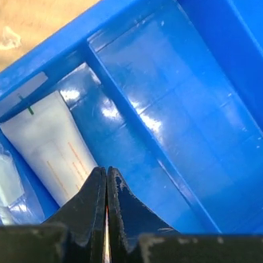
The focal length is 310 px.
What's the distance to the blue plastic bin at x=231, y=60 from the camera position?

Approx. 231 mm.

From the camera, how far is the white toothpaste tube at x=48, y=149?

Approx. 216 mm.

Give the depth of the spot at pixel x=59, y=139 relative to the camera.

Approx. 218 mm.

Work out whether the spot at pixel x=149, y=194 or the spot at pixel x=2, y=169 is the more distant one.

The spot at pixel x=149, y=194.

